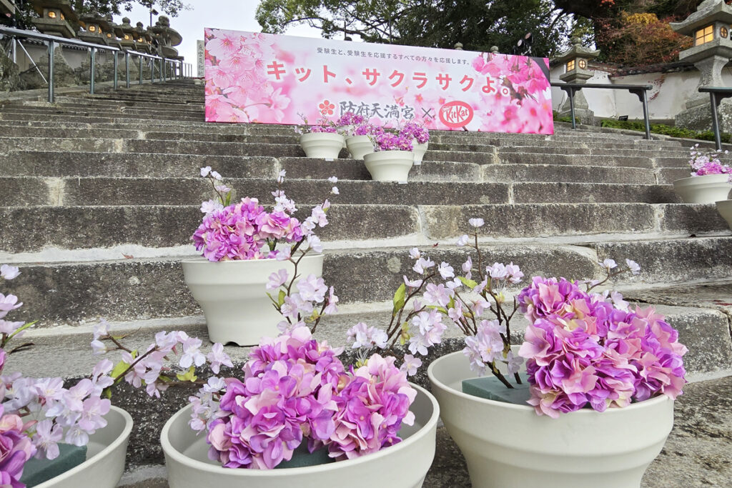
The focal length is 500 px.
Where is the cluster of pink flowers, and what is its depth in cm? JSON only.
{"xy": [305, 404], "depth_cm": 65.2}
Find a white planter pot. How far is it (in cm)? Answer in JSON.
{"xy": [241, 296], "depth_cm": 110.3}
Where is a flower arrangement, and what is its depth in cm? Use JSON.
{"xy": [553, 341], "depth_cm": 73.7}
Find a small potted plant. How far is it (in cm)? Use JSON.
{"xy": [248, 259], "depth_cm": 109.0}
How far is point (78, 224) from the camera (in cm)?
164.4
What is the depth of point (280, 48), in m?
4.658
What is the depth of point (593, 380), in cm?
72.5
